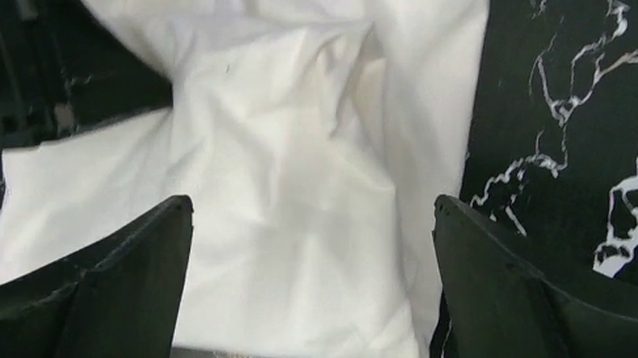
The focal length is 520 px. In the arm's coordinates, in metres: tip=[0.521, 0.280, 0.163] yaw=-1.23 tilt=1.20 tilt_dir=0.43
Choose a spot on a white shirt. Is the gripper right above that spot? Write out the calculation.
White shirt: pixel (284, 150)
Going straight down, the gripper lands at: (361, 247)
Gap right in the picture ≈ -0.033 m
Gap up in the picture ≈ 0.046 m
Picture right, in the arm's axes = (cos(yaw), sin(yaw)) = (cos(-1.23), sin(-1.23)) = (0.334, -0.942)
Picture up, in the arm's axes = (-sin(yaw), cos(yaw)) = (0.942, 0.334)
Move = gap right · picture right + gap up · picture up = -0.033 · (0.334, -0.942) + 0.046 · (0.942, 0.334) = (0.032, 0.046) m
Goal = tip + move = (0.521, 0.280) + (0.032, 0.046) = (0.553, 0.326) m
Distance to move = √(0.032² + 0.046²) = 0.056 m
Lined up (within 0.02 m)? 0.056 ≥ 0.02, so no
